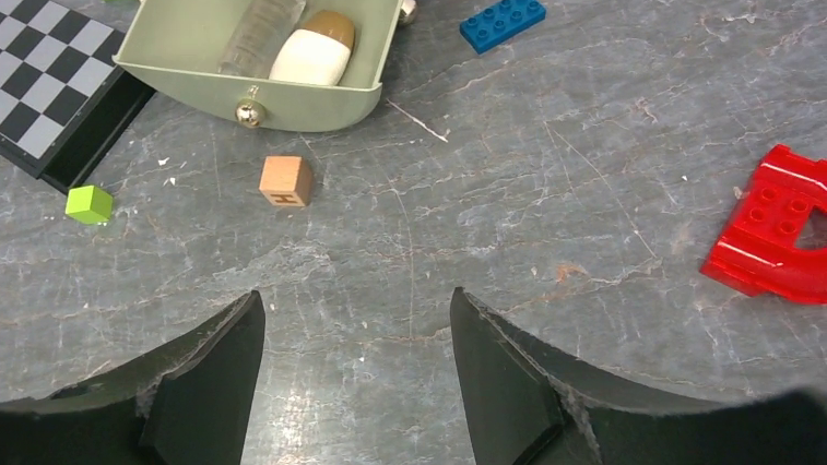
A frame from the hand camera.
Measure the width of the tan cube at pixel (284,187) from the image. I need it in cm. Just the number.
3.9
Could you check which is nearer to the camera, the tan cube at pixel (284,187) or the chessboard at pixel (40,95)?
tan cube
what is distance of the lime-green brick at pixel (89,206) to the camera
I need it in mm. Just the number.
399
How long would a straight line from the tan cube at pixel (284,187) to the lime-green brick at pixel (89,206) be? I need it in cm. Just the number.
17.9
